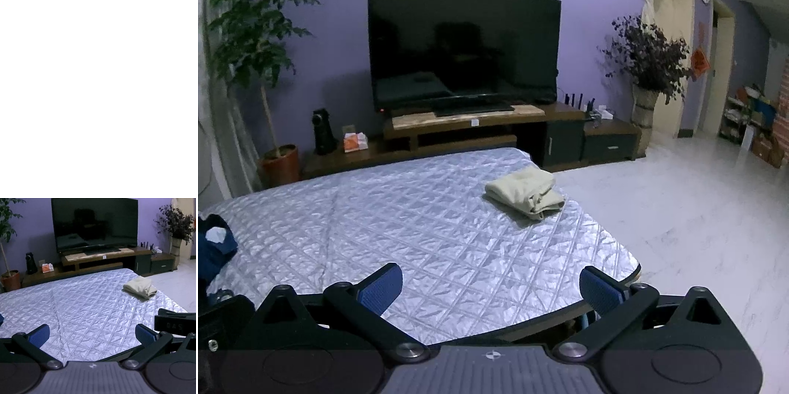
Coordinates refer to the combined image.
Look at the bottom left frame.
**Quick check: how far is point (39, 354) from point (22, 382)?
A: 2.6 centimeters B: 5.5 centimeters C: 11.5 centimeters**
A

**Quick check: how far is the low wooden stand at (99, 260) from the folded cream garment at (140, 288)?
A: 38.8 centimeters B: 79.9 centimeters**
B

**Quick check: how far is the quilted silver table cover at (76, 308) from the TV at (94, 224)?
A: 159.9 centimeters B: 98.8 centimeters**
B

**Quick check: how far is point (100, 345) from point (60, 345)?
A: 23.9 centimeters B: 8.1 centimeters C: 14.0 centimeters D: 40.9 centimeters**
C

